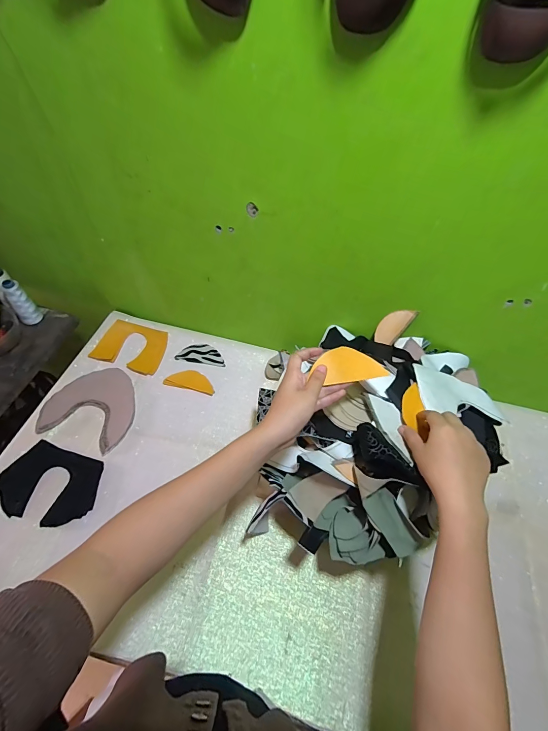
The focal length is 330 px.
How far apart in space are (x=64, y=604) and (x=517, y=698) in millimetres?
632

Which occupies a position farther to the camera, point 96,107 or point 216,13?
point 96,107

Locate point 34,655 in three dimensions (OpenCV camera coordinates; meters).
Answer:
(-0.153, 0.185, 0.211)

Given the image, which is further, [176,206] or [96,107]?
[176,206]

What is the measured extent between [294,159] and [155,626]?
0.70m

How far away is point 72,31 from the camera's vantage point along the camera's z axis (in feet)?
1.36

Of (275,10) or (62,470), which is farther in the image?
(62,470)

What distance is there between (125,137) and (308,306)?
0.41m

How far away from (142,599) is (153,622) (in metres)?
0.04

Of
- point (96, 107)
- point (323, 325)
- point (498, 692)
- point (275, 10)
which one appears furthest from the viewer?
point (323, 325)

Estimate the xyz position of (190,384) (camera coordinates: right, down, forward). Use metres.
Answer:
(-0.185, 0.041, 0.732)

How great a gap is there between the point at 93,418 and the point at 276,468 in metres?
0.39

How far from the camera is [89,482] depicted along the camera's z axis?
0.60 meters

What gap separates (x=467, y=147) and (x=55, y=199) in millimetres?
704

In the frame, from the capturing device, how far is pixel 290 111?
0.43 metres

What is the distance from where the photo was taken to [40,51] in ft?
1.42

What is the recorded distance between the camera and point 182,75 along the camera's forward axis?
42.4 cm

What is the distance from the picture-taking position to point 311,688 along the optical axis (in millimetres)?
451

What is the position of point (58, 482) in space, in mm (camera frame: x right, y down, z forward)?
(-387, 210, 590)

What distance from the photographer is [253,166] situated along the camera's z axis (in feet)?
1.60

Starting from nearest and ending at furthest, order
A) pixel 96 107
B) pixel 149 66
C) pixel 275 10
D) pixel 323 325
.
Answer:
pixel 275 10
pixel 149 66
pixel 96 107
pixel 323 325

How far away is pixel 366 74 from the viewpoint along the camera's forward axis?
0.38 meters

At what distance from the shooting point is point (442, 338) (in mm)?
655
